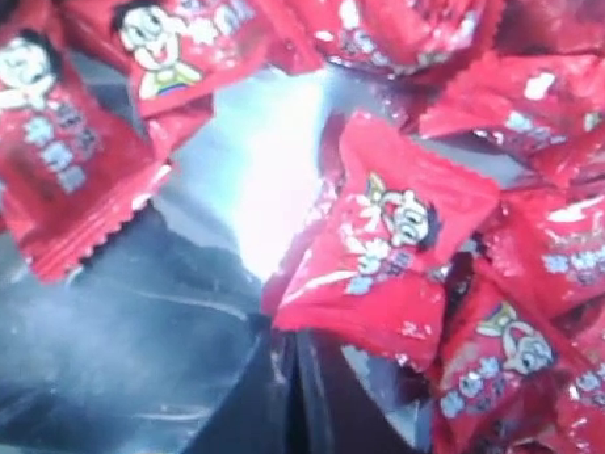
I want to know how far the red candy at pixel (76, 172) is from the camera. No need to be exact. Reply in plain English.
I'd estimate 4 inches.
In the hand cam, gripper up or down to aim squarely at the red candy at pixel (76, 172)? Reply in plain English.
The gripper should go up.
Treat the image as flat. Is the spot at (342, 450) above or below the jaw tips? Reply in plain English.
In the image, the spot at (342, 450) is below the jaw tips.
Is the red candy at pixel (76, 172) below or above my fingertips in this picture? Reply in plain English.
In the picture, the red candy at pixel (76, 172) is above the fingertips.
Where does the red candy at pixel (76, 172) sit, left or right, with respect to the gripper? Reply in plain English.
Left!
